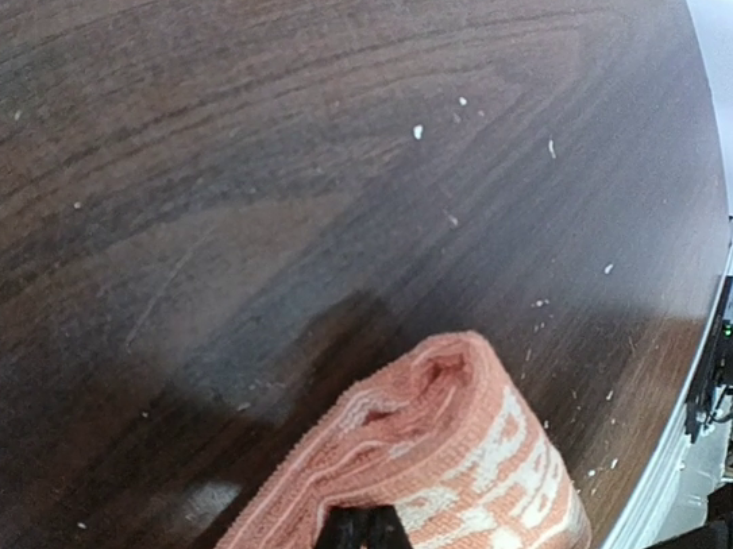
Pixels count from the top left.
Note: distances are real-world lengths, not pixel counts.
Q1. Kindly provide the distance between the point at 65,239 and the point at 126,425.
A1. 3.5 centimetres.

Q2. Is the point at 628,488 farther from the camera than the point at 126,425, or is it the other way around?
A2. The point at 628,488.

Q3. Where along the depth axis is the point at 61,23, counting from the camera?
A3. 6.1 centimetres.

